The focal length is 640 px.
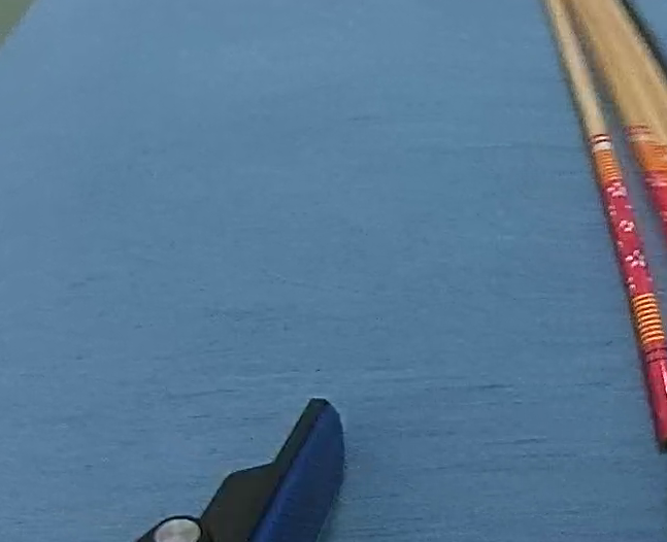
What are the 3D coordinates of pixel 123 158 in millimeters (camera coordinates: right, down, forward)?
(-69, -34, 194)

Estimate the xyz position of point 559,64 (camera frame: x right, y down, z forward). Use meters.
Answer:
(0.071, -0.068, 0.188)

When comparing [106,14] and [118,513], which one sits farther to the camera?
[106,14]

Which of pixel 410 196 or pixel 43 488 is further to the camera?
pixel 410 196

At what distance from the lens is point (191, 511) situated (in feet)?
0.40

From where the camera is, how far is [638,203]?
14.9 centimetres

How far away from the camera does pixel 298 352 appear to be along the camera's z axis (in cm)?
14.1

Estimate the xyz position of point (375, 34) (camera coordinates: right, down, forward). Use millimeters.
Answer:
(12, -83, 213)

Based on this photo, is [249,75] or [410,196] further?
[249,75]

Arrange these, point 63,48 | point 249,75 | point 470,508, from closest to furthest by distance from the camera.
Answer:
point 470,508, point 249,75, point 63,48

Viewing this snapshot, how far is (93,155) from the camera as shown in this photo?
19.8 cm

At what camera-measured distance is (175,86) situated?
0.701 feet

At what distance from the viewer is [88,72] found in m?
0.23

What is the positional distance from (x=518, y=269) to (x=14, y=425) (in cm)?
13.2

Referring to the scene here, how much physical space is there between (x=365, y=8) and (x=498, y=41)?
5.5 cm

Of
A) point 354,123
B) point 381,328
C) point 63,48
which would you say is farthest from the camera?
point 63,48

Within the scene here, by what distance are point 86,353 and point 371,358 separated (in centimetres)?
7.3

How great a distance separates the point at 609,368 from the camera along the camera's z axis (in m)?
0.12

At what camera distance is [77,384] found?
147 mm

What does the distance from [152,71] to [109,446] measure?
0.14 meters

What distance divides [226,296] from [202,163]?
5.0cm

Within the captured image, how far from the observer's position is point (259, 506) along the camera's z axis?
8.9cm

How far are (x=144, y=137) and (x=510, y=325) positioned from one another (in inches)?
5.18
